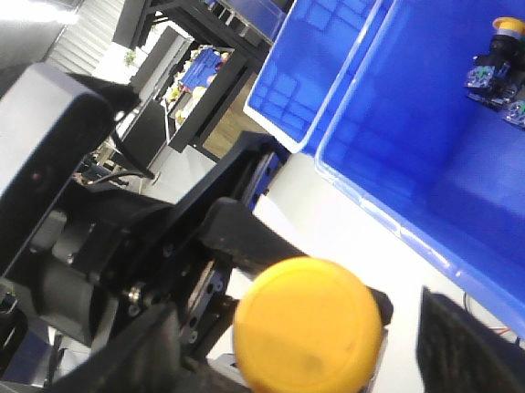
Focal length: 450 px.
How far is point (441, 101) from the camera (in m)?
0.535
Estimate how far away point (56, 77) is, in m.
0.149
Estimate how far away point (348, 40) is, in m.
0.995
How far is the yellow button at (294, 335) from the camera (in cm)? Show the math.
True span ≈ 3.6 cm
Opposite edges: (234, 335), (381, 335)
Apparent span = 381 - 234 = 147 px
Depth = focal length * true span / apparent span = 450 * 3.6 / 147 = 11.0 cm
